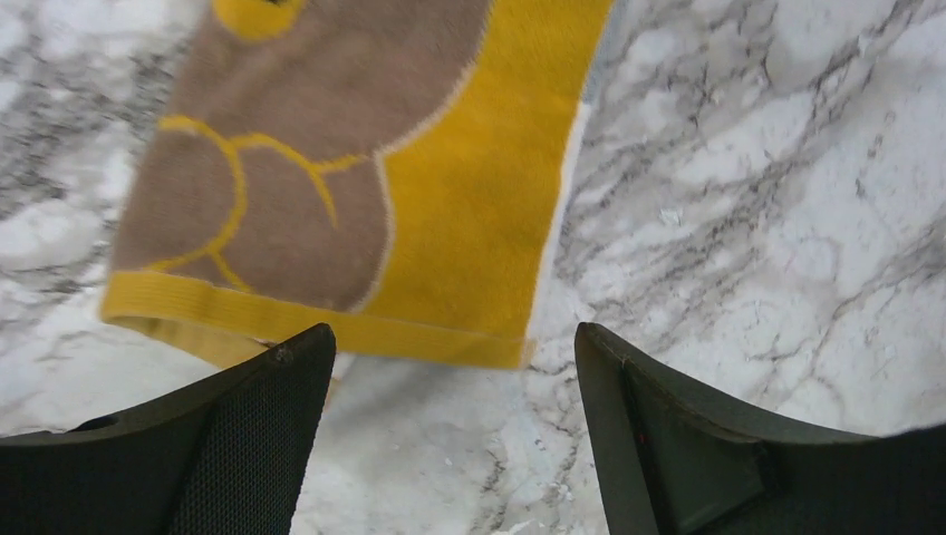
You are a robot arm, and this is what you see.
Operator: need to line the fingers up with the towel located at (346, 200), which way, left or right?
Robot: left
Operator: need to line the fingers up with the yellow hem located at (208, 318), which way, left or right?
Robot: left
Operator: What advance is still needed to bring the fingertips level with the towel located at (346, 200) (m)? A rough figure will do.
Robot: about 0.06 meters
